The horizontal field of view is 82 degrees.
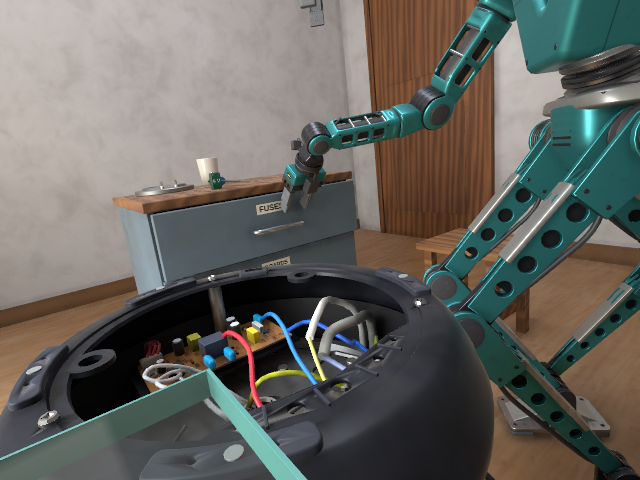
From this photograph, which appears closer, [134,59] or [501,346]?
[501,346]

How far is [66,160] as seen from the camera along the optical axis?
1.97 metres

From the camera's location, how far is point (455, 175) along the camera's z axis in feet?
7.74

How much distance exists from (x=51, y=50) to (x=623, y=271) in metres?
3.00

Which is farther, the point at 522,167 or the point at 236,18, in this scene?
the point at 236,18

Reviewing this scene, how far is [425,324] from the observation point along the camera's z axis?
0.20 metres

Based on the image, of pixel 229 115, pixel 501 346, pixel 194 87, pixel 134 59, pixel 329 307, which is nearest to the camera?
pixel 329 307

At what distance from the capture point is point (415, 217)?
2.71 m

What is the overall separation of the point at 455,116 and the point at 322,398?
2.42 meters

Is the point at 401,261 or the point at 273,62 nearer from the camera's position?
the point at 401,261

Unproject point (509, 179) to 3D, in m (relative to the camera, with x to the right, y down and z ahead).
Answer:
(0.377, -0.120, 0.729)

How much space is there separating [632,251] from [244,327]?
2084 millimetres

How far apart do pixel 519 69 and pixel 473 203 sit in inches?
30.40

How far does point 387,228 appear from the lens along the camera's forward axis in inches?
116.67

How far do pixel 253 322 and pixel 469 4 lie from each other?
239.7 centimetres

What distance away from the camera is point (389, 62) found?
2576 millimetres

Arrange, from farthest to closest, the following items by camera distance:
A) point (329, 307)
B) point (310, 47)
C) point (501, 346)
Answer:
point (310, 47)
point (501, 346)
point (329, 307)

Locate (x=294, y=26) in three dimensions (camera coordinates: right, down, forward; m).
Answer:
(-0.186, -1.557, 2.670)

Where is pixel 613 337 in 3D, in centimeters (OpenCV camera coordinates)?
(95.1, 31.6, 118.7)

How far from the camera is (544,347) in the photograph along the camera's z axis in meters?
1.18

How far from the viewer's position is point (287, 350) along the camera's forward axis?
330 millimetres

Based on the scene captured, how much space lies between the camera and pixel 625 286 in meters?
0.81

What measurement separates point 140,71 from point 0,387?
5.621 feet
